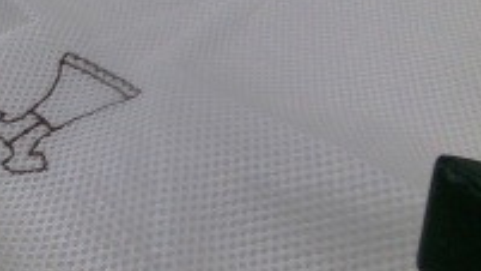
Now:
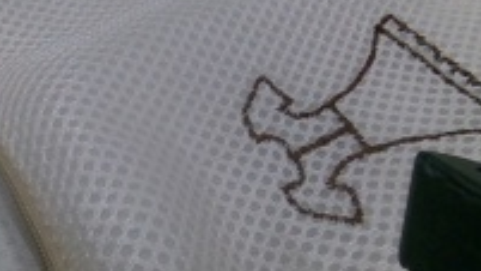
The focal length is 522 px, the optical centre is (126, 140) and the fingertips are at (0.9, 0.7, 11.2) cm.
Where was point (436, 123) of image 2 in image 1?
[92, 106]
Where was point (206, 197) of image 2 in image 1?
out of view
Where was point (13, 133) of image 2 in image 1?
out of view
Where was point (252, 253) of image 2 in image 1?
out of view
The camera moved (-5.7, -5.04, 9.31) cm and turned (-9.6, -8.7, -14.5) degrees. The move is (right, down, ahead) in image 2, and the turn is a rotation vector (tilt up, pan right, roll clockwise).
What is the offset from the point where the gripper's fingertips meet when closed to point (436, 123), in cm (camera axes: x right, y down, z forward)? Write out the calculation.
Same point in image 1: (92, 106)
Lens distortion: small
With the camera's turn undone = (92, 106) rotated by (9.6, 8.7, 14.5) degrees = (192, 19)
Parallax in x = 192 - 436 = -244 px
Pixels from centre = 192 - 126 = 66 px
Depth = (focal length × move right - pixels from centre × move ahead) / parallax = (522 × (-5.7) - 66 × 9.31) / (-244) = (-2975.4 - 614.46) / (-244) = -3589.86 / (-244) = 14.7 cm
Right of the camera = (x - centre x) × depth / focal length = (436 - 126) × 14.7 / 522 = 8.7 cm
Down from the camera = (y - centre y) × depth / focal length = (123 - 140) × 14.7 / 522 = -0.5 cm
Offset = (right, down, depth) - fingertips = (8.7, -0.5, 14.7) - (0.9, 0.7, 11.2) = (7.8, -1.2, 3.5) cm
Is that point where the fingertips would close? no
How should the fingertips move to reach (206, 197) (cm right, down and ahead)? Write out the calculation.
Same point in image 1: out of view, so can't triangulate
Depth by eye ≈ 13.1 cm
Right of the camera = (x - centre x) × depth / focal length = (206 - 126) × 13.1 / 522 = 2.0 cm
Down from the camera = (y - centre y) × depth / focal length = (197 - 140) × 13.1 / 522 = 1.4 cm
Offset = (right, down, depth) - fingertips = (2.0, 1.4, 13.1) - (0.9, 0.7, 11.2) = (1.1, 0.7, 1.9) cm
Is that point where the fingertips would close? no
